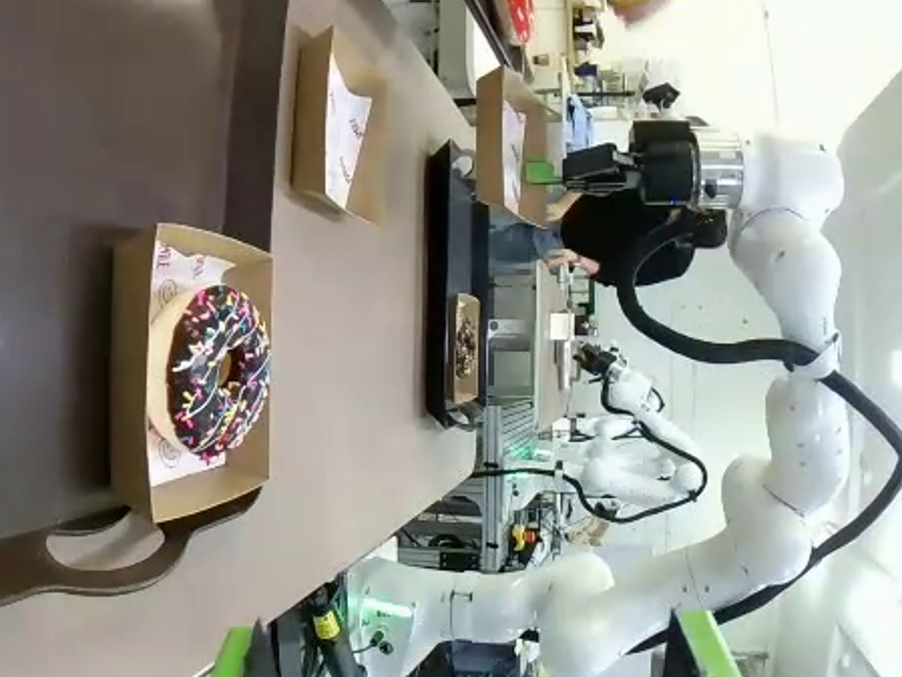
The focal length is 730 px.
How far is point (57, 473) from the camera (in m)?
0.298
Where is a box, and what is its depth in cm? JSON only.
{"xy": [179, 497], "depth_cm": 36.6}
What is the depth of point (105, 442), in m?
0.333
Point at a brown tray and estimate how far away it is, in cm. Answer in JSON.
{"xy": [91, 89], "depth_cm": 30.1}
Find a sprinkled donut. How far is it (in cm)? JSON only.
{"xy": [215, 344], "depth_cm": 36.6}
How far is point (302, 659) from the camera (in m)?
0.881
